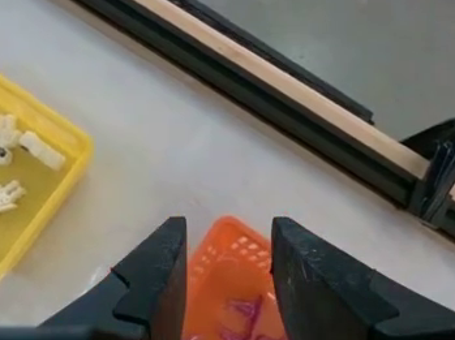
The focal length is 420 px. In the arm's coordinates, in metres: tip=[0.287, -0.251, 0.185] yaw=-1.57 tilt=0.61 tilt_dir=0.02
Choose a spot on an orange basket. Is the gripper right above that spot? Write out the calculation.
Orange basket: pixel (222, 250)
Spot straight below the gripper: (216, 263)
Error right in the image ≈ 0.003 m
Error up in the image ≈ 0.007 m
Image right, in the arm's axes = (cos(yaw), sin(yaw)) = (cos(-1.57), sin(-1.57)) = (0.001, -1.000)
Image up, in the arm's axes = (-sin(yaw), cos(yaw)) = (1.000, 0.001)
Move = error right · image right + error up · image up = 0.003 · (0.001, -1.000) + 0.007 · (1.000, 0.001) = (0.007, -0.003) m
Target = tip + move = (0.287, -0.251) + (0.007, -0.003) = (0.294, -0.254) m
Length of the move = √(0.007² + (-0.003)²) = 0.008 m
Lined up (within 0.02 m)? 0.008 < 0.02, so yes
